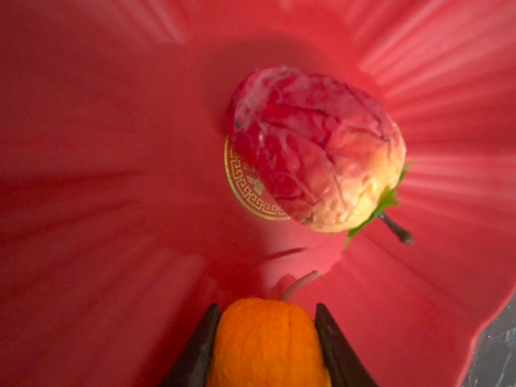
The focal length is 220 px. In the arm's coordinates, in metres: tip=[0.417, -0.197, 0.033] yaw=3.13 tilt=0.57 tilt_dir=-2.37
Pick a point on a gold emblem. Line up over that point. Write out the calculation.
Gold emblem: at (252, 194)
Spot straight below the gripper: (267, 318)
Error right in the image ≈ 0.000 m
Error up in the image ≈ 0.050 m
Image right, in the arm's axes = (cos(yaw), sin(yaw)) = (cos(3.13), sin(3.13)) = (-1.000, 0.012)
Image up, in the arm's axes = (-sin(yaw), cos(yaw)) = (-0.012, -1.000)
Move = error right × image right + error up × image up = 0.000 × (-1.000, 0.012) + 0.050 × (-0.012, -1.000) = (-0.001, -0.050) m
New position = tip + move = (0.417, -0.197) + (-0.001, -0.050) = (0.416, -0.247) m
Distance to move = √((-0.001)² + (-0.050)²) = 0.050 m
Lined up before the move (within 0.02 m)? 0.050 ≥ 0.02, so no
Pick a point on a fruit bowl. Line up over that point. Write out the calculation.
Fruit bowl: at (125, 224)
Spot straight below the gripper: (267, 318)
Error right in the image ≈ -0.051 m
Error up in the image ≈ 0.041 m
Image right, in the arm's axes = (cos(yaw), sin(yaw)) = (cos(3.13), sin(3.13)) = (-1.000, 0.012)
Image up, in the arm's axes = (-sin(yaw), cos(yaw)) = (-0.012, -1.000)
Move = error right × image right + error up × image up = -0.051 × (-1.000, 0.012) + 0.041 × (-0.012, -1.000) = (0.051, -0.042) m
New position = tip + move = (0.417, -0.197) + (0.051, -0.042) = (0.468, -0.239) m
Distance to move = √(0.051² + (-0.042)²) = 0.066 m
Lined up before the move (within 0.02 m)? 0.066 ≥ 0.02, so no
